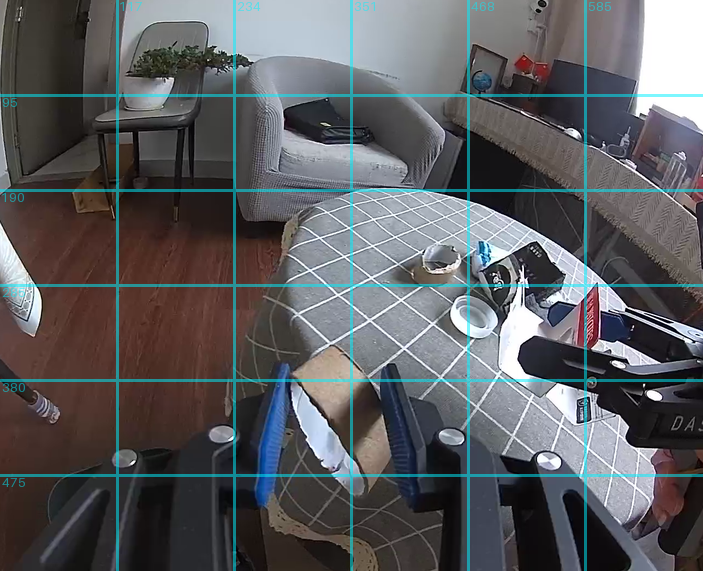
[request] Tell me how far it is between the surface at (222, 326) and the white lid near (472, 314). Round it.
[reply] 0.75 m
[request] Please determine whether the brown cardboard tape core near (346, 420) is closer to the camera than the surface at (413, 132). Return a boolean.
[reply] true
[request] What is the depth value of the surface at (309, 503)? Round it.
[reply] 0.19 m
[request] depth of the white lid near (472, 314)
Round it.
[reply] 0.27 m
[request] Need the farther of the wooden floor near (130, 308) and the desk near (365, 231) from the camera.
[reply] the wooden floor
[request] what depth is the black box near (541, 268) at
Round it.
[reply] 0.27 m
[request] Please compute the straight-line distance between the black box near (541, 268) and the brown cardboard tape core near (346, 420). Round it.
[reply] 0.25 m
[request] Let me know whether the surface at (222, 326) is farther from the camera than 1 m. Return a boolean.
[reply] false
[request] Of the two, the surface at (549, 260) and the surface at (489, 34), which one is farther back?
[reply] the surface at (489, 34)
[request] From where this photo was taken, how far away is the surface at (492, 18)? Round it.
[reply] 1.27 m
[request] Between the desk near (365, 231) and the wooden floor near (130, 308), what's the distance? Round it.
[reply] 0.81 m
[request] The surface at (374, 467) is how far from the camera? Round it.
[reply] 0.11 m
